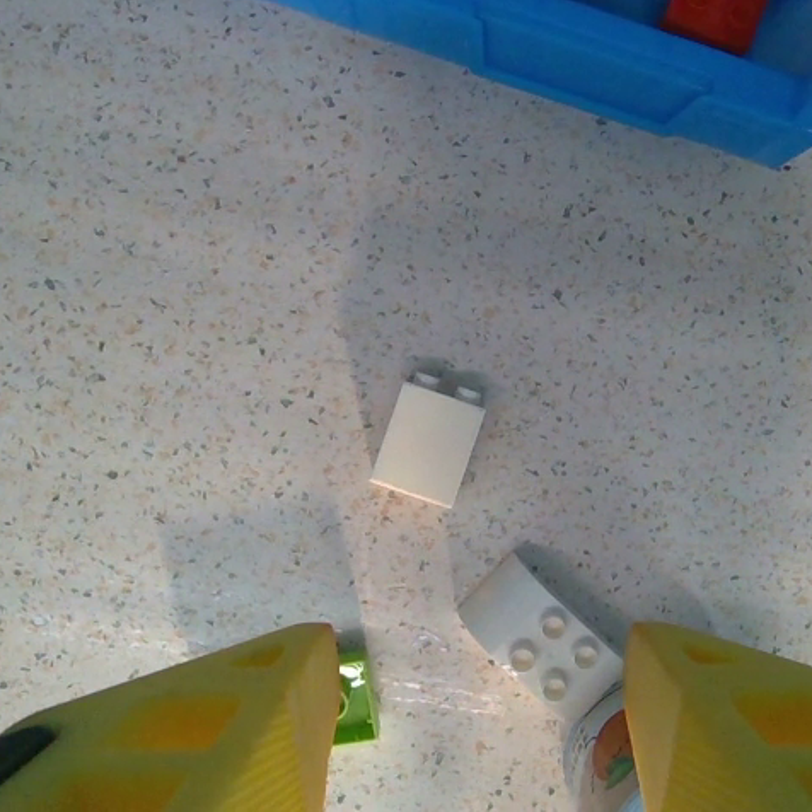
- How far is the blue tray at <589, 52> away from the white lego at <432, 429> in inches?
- Approximately 5.1 in
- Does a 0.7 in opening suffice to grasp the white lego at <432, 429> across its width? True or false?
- False
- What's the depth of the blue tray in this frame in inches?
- Approximately 7.7 in
